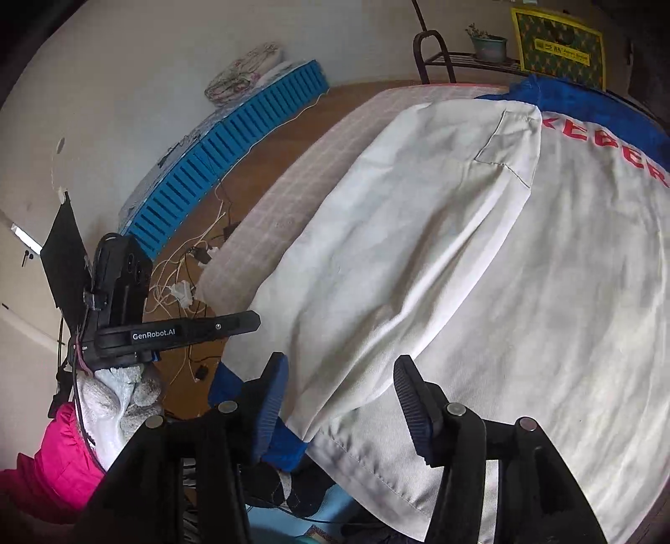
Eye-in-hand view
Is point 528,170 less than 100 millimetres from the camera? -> no
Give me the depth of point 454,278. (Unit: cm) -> about 18.2 centimetres
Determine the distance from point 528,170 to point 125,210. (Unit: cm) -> about 210.7 centimetres
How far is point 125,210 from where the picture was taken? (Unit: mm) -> about 1318 millimetres
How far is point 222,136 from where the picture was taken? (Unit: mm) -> about 1270 millimetres
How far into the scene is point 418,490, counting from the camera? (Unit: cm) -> about 12.2 centimetres
